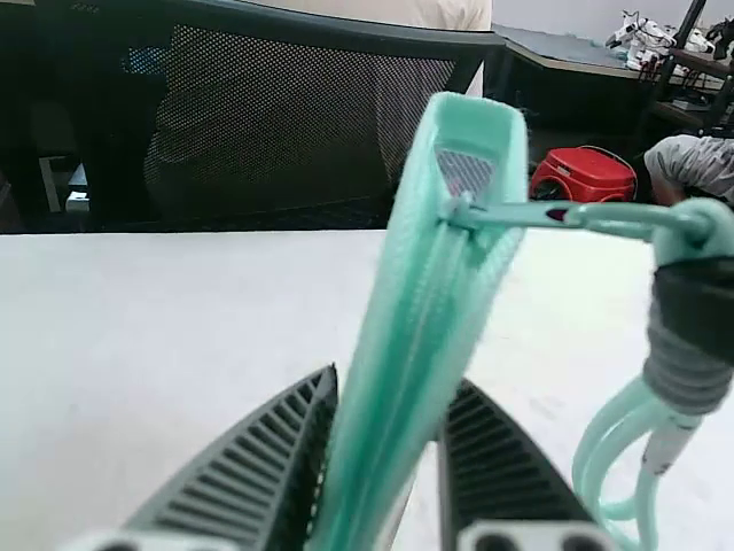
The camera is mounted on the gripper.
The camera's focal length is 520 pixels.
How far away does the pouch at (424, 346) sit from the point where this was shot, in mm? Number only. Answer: 108
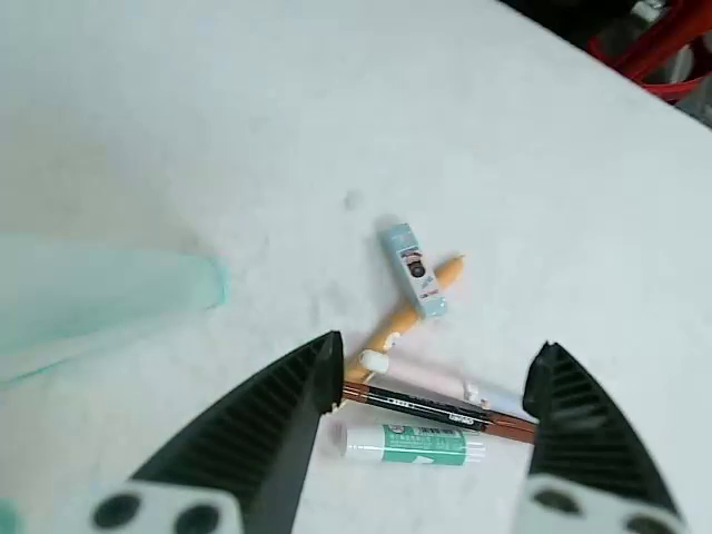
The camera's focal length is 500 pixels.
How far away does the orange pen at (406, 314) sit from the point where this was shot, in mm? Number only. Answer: 297
